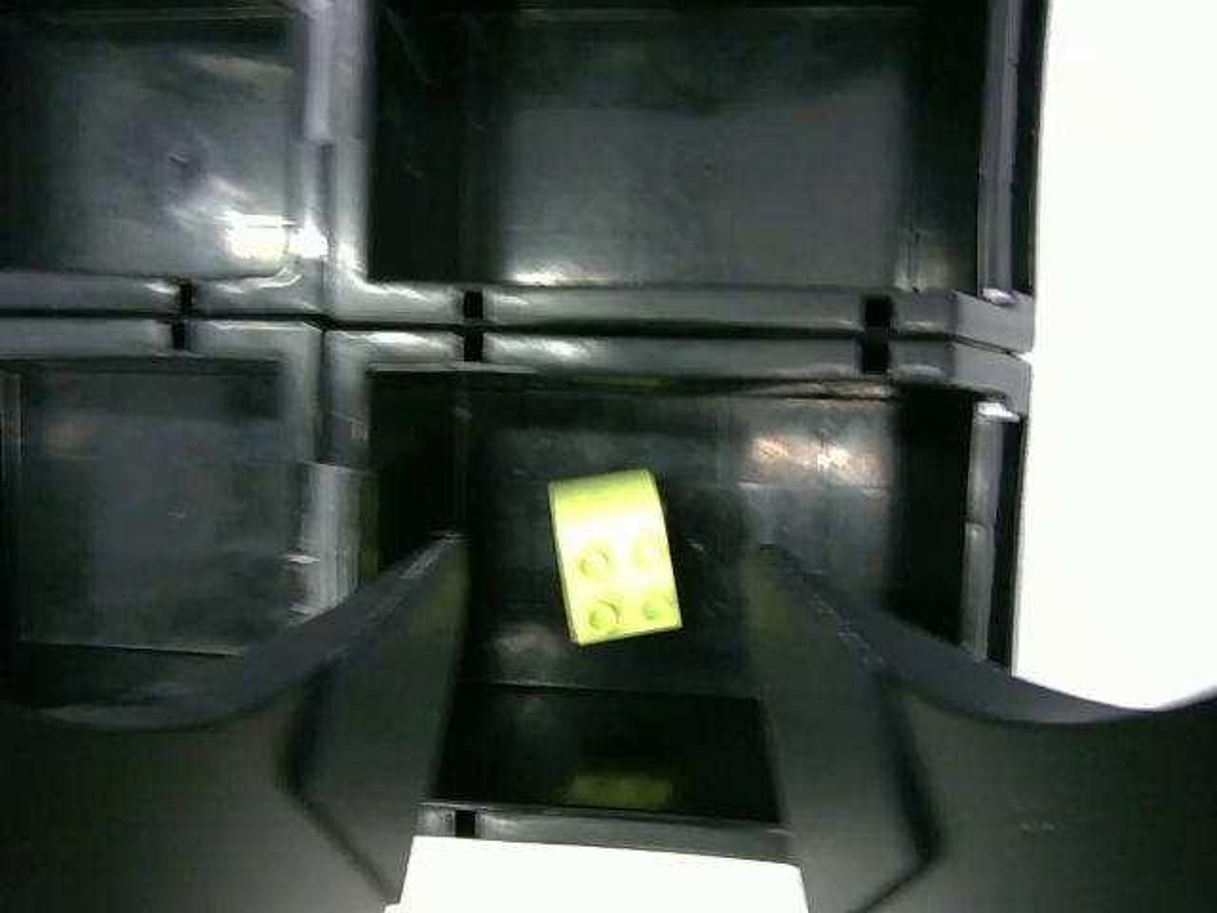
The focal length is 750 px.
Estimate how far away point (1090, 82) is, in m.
0.225
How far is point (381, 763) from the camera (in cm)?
10.2
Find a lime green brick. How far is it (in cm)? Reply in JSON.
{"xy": [611, 533], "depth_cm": 21.9}
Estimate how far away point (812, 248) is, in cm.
23.3
